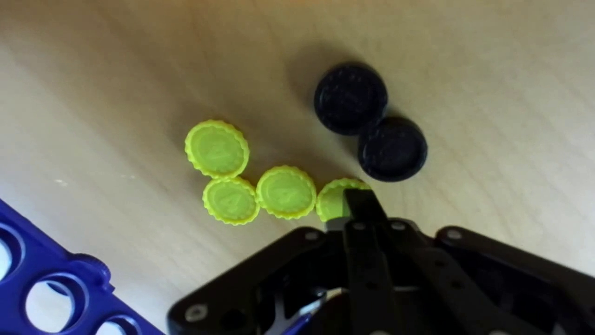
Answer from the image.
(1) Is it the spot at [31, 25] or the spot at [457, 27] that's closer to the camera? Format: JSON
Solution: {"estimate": "spot at [457, 27]"}
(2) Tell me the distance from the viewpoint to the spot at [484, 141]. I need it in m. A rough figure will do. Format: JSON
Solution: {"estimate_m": 0.15}
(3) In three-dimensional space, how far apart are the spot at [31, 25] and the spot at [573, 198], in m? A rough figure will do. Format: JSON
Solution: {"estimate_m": 0.26}
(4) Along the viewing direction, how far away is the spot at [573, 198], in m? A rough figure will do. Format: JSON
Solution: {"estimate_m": 0.16}
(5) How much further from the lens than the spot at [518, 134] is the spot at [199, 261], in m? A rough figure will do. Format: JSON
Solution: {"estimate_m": 0.08}
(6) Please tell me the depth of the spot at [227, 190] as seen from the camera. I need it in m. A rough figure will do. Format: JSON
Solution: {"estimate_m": 0.18}
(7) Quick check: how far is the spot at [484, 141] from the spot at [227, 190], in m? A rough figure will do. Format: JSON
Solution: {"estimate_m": 0.13}
